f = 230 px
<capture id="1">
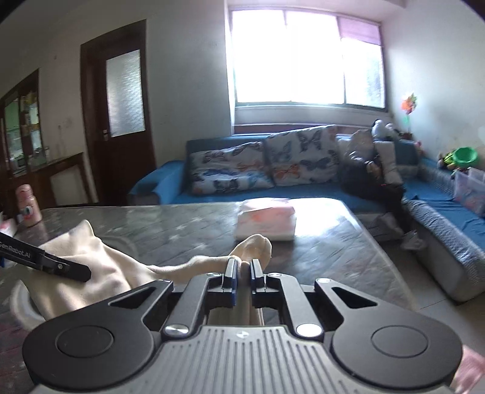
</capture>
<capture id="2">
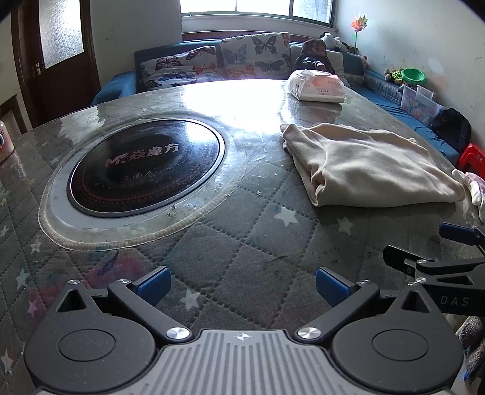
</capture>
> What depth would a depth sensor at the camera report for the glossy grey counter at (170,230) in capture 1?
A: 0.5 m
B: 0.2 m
A: 0.5 m
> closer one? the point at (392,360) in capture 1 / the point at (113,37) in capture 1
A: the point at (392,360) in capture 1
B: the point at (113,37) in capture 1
A: the point at (392,360) in capture 1
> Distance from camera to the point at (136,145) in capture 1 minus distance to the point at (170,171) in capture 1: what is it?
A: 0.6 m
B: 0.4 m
A: 0.6 m
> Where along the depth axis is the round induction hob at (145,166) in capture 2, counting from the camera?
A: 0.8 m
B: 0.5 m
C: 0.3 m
C: 0.3 m
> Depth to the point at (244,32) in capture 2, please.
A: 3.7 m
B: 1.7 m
B: 1.7 m
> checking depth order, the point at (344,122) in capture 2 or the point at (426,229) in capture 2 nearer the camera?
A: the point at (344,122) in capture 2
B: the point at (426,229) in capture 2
B: the point at (426,229) in capture 2
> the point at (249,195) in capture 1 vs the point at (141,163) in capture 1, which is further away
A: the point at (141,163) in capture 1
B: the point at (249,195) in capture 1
A: the point at (141,163) in capture 1
